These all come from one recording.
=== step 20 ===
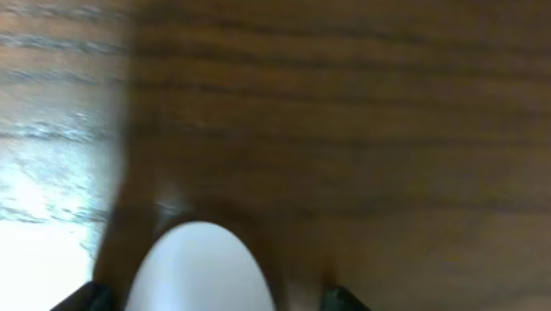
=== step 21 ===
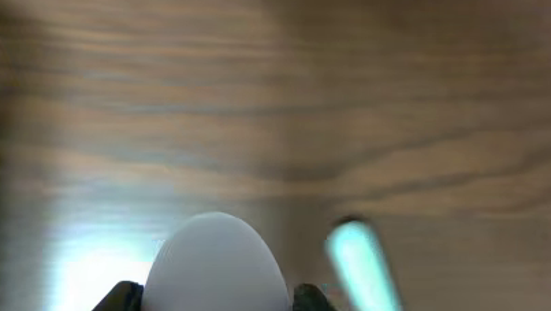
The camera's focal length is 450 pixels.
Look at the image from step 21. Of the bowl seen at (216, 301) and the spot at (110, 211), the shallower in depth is the bowl seen at (216, 301).
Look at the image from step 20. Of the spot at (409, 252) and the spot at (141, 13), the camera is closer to the spot at (141, 13).
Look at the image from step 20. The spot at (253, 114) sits 8.4 centimetres from the camera.
